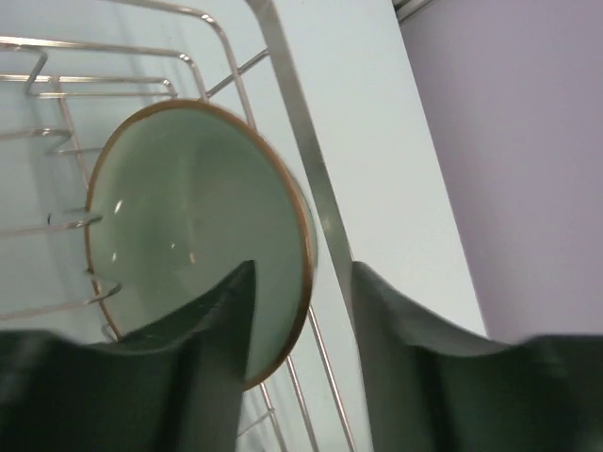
**I'd like the distance from the camera to the point at (471, 221). Answer in m.**
The point at (471, 221) has a depth from the camera of 0.533 metres.

**Compare the depth of the point at (210, 55) and the point at (399, 263). Which is farther?**
As for the point at (210, 55) and the point at (399, 263), the farther away is the point at (399, 263).

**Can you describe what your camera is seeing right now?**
A pale green dish with a brown rim stands on its side in a metal wire rack, with my dark gripper fingers on either side of its edge.

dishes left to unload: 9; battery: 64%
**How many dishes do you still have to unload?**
9 dishes

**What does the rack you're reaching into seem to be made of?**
It seems to be made of shiny metal wire.

**Taking depth into account, what's the distance between the bowl near (188, 217) and the point at (210, 55)? Answer in m.**
The real-world distance between the bowl near (188, 217) and the point at (210, 55) is approximately 0.170 metres.

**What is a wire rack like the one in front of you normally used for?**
Holding dishes while they dry

**What distance separates the bowl near (188, 217) from the camera? Answer in m.**
The distance from the camera to the bowl near (188, 217) comes out to 0.169 metres.

